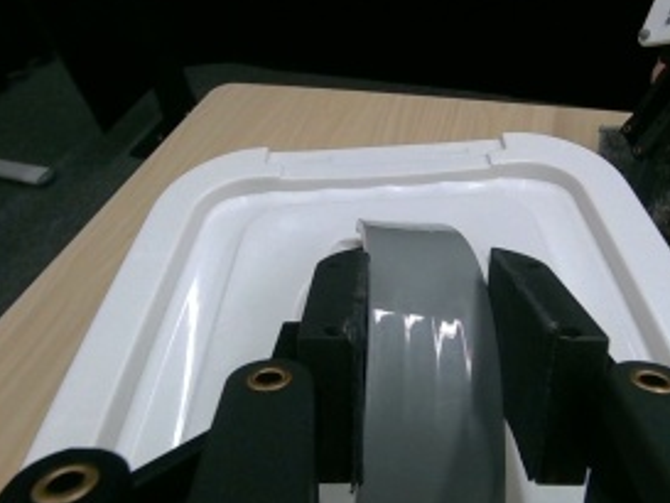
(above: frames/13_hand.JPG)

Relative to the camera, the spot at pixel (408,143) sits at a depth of 55.8 centimeters.
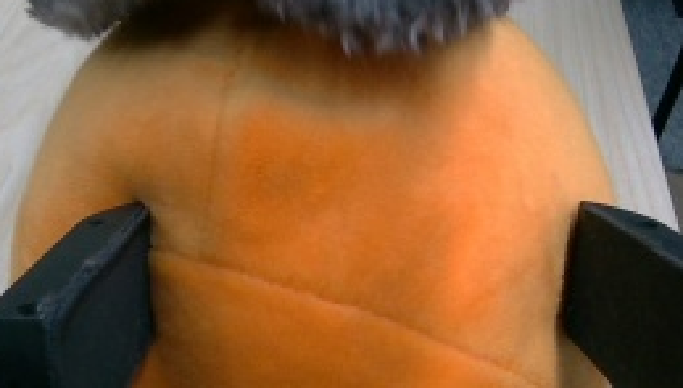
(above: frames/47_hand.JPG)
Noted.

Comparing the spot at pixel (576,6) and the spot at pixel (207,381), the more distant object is the spot at pixel (576,6).
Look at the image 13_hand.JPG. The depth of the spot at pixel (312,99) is 63.1 centimeters.
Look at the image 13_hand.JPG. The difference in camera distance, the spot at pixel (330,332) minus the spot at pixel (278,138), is -50.9 centimeters.
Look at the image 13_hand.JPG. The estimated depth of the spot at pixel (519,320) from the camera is 8.2 centimeters.
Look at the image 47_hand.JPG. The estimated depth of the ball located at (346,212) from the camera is 8.0 centimeters.
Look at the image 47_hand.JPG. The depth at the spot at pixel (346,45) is 7.7 centimeters.
